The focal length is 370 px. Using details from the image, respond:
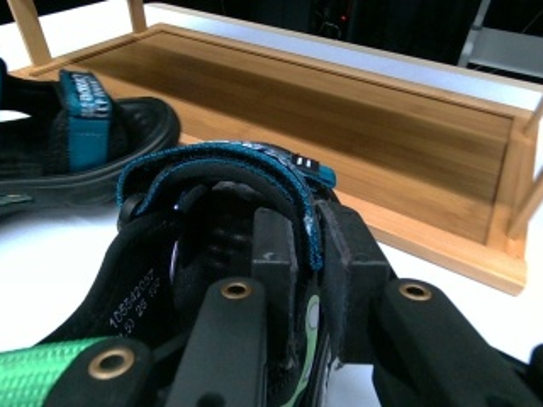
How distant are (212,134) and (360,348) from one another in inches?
9.71

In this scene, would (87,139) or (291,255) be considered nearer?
(291,255)

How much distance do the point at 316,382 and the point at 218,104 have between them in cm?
28.2

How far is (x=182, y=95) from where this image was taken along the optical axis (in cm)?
34.6

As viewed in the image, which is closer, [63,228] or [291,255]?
[291,255]

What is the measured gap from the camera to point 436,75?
428 millimetres

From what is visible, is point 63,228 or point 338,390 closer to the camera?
point 338,390

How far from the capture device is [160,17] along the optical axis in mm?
575

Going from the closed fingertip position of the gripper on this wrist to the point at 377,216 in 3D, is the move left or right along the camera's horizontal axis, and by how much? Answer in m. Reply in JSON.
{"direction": "right", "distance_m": 0.057}

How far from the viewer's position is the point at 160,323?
0.337 feet

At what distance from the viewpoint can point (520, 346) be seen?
0.566ft

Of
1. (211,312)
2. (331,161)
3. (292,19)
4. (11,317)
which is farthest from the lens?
(292,19)

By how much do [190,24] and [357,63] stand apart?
271 mm

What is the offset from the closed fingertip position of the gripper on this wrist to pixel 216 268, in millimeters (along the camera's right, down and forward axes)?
(-28, 18, 26)

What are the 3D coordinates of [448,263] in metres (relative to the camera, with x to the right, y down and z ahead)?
(0.097, 0.033, 0.204)

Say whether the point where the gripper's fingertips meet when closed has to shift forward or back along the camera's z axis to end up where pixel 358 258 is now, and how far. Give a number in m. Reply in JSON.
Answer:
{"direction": "back", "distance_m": 0.040}

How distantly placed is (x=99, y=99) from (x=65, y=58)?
25.1 cm

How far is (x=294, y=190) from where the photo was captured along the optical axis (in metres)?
0.099

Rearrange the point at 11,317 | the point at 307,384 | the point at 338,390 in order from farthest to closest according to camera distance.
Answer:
the point at 11,317
the point at 338,390
the point at 307,384

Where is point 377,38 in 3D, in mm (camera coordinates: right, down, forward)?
(565, -883, 1968)

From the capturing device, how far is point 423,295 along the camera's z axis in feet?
0.219

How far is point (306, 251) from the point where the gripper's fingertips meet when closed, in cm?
2.0

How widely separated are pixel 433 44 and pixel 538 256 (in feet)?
6.540

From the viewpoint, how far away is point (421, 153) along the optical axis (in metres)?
0.285

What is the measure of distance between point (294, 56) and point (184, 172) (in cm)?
35.5

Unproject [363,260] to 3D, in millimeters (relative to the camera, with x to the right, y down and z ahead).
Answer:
(18, 11, 71)

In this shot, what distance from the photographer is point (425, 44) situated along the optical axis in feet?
6.302
